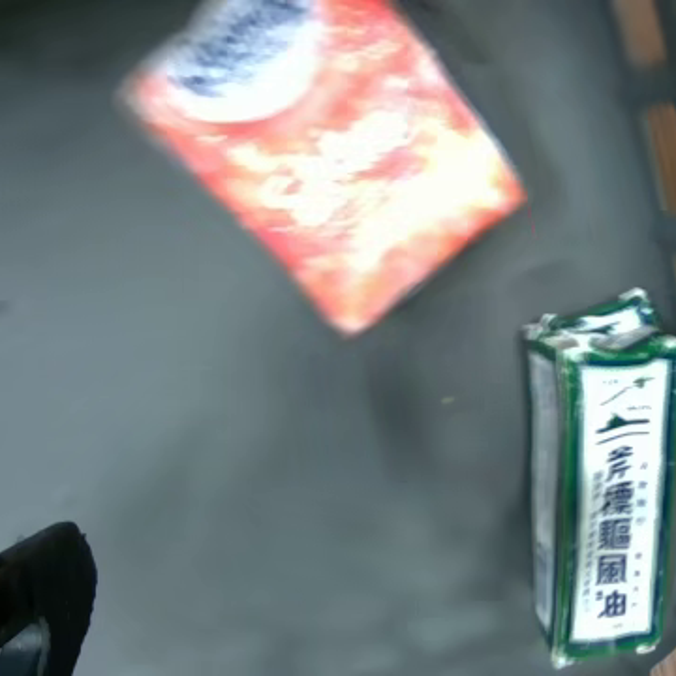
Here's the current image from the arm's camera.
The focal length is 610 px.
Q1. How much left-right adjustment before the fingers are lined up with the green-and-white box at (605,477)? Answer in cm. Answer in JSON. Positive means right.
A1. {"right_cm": 5.1}

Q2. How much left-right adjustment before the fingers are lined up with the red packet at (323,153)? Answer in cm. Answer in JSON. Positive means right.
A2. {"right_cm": -1.8}

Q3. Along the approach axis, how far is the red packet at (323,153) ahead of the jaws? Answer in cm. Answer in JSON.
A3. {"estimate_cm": 6.4}

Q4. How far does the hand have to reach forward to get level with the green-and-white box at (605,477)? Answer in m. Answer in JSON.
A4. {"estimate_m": 0.055}

